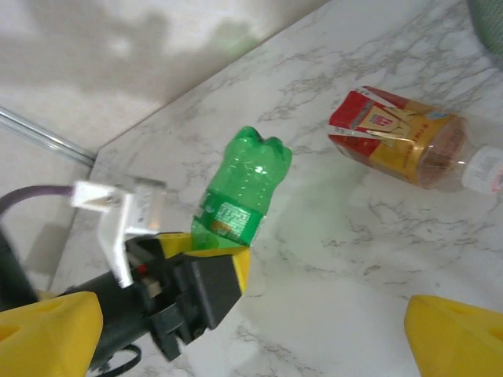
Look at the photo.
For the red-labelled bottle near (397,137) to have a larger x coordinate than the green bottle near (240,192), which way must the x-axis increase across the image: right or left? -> Right
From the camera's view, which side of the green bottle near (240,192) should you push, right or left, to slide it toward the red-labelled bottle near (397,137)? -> Left
